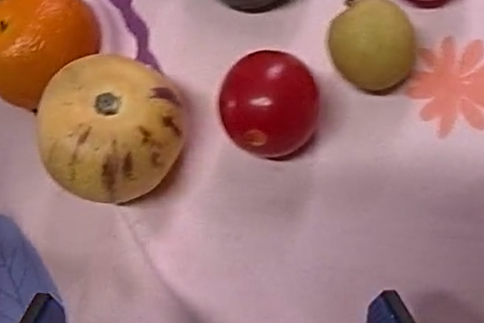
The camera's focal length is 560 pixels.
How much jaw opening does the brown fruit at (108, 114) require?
1.8 inches
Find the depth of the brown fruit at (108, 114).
6.2 inches
